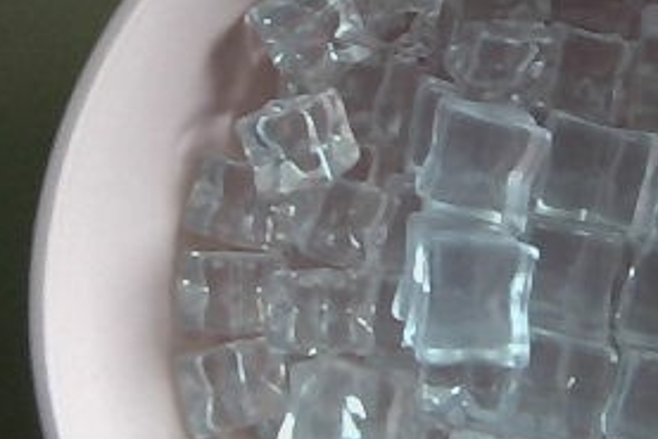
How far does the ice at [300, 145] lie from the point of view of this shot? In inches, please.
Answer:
9.5 in
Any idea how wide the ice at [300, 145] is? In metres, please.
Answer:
0.023 m
